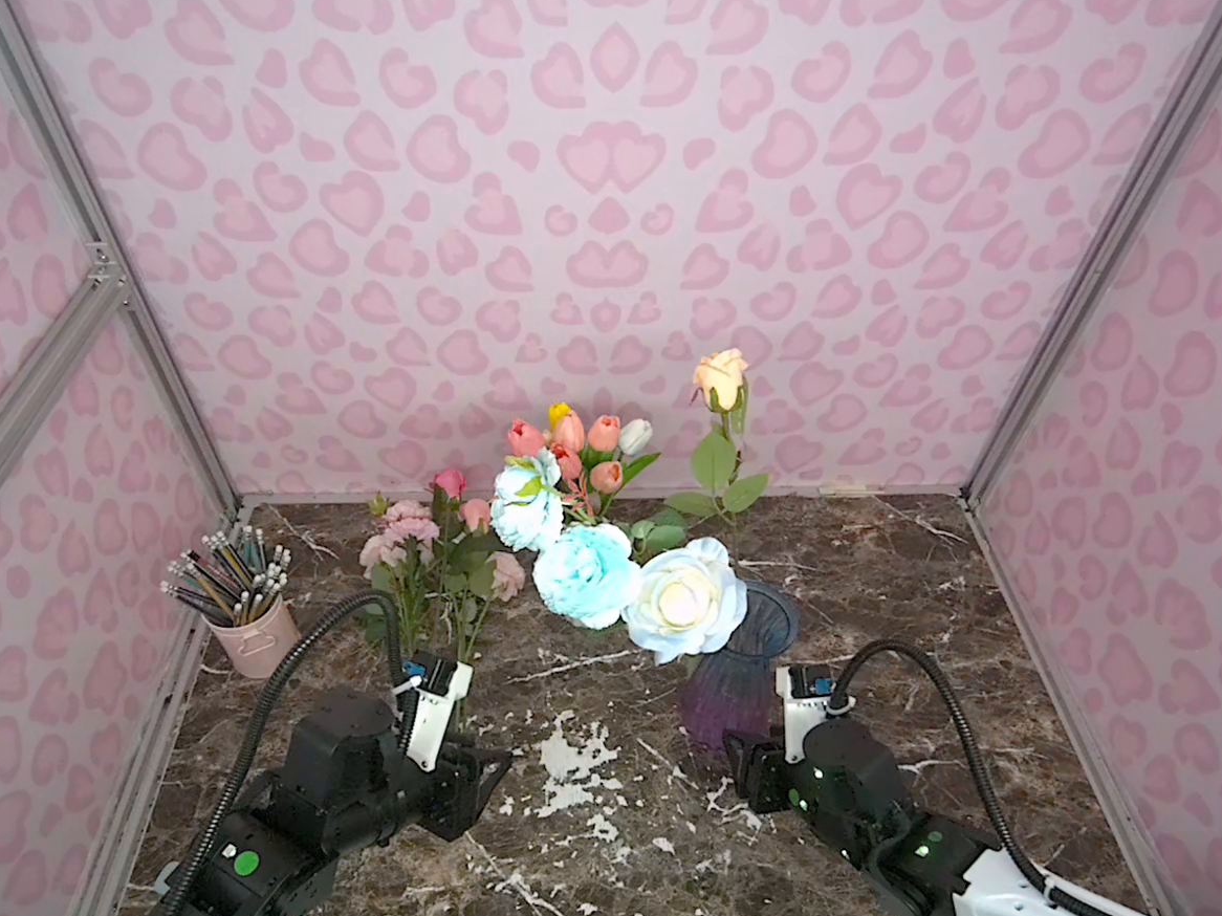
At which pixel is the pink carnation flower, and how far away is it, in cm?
(408, 520), 106.7 cm
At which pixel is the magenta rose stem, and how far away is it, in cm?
(446, 562), 110.8 cm
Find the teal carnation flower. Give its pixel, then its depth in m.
(588, 570), 0.554 m
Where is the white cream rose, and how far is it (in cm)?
(684, 603), 55.3 cm
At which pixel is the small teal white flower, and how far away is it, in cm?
(527, 503), 52.3 cm
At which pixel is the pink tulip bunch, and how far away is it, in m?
(597, 462), 0.831 m
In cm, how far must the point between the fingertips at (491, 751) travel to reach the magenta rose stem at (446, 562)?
42.5
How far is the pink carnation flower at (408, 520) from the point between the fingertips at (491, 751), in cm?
43.2
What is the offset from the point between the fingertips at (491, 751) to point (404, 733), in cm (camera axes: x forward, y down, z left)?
-4.7, -2.8, 7.2
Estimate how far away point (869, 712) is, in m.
0.992
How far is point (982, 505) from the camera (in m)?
1.270
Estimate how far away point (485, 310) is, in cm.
103.3
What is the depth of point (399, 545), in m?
1.083
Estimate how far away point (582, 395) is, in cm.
113.0
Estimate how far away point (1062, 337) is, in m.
1.026
